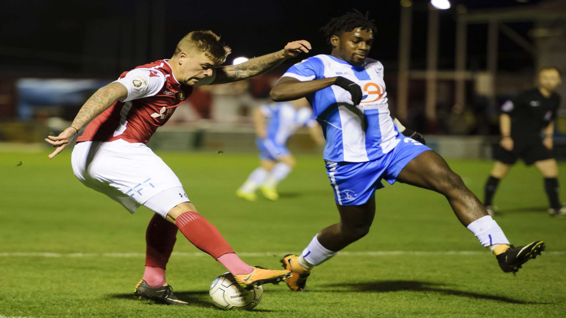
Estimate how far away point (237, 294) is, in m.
9.031
